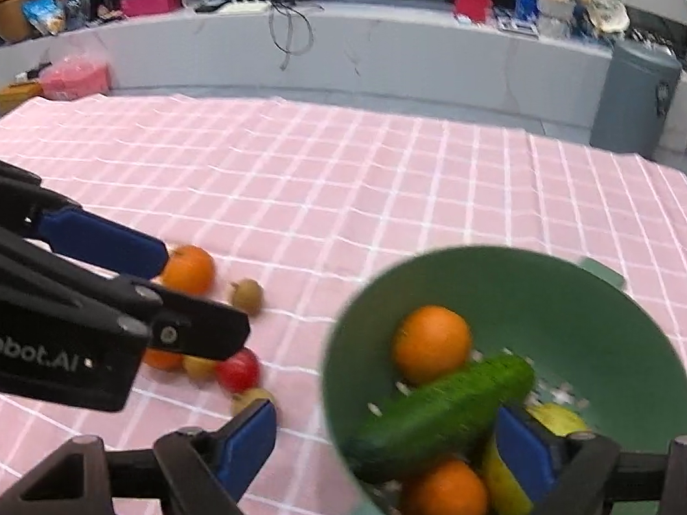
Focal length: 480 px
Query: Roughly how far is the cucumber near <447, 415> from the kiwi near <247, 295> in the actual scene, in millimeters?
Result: 184
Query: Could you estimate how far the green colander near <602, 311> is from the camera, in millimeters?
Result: 277
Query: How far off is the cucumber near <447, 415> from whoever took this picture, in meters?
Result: 0.218
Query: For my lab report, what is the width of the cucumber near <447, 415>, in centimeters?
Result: 3.7
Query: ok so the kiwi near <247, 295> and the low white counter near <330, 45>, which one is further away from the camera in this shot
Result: low white counter
